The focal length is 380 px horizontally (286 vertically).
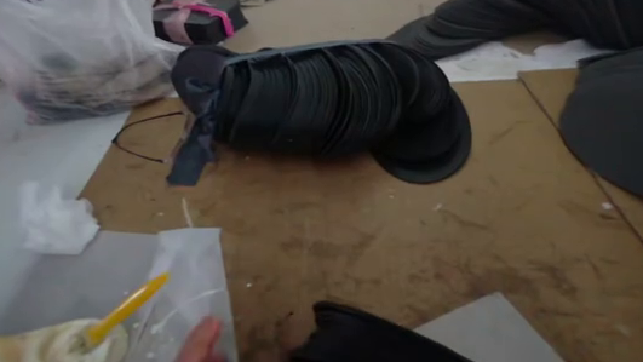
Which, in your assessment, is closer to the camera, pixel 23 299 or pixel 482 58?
pixel 23 299

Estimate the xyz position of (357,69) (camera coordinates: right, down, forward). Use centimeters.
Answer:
(5.1, -20.7, 49.6)

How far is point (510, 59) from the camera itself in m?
0.659

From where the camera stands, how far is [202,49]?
592mm

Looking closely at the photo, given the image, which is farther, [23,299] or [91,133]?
[91,133]

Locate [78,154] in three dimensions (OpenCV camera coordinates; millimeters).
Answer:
(-416, -69, 676)

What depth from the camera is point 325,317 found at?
351 mm

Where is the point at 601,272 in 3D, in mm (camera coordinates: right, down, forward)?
(311, 130, 426)

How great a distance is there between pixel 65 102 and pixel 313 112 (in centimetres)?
48.9

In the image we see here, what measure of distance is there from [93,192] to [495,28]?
0.810 metres

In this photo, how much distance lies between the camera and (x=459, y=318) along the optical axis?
42.1 centimetres

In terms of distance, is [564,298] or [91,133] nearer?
[564,298]

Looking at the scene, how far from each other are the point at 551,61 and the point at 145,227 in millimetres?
766

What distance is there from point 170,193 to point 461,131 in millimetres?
438

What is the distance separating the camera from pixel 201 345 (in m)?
0.311

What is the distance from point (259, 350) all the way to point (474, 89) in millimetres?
579

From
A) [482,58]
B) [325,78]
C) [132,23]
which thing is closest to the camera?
[325,78]

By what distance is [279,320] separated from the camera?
45.0 centimetres

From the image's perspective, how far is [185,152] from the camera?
1.949ft

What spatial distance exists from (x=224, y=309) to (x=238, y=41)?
0.698 m

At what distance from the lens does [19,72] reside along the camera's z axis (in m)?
0.603

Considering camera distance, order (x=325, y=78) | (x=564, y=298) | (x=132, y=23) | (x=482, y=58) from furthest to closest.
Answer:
(x=482, y=58) → (x=132, y=23) → (x=325, y=78) → (x=564, y=298)

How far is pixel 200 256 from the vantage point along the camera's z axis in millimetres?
491
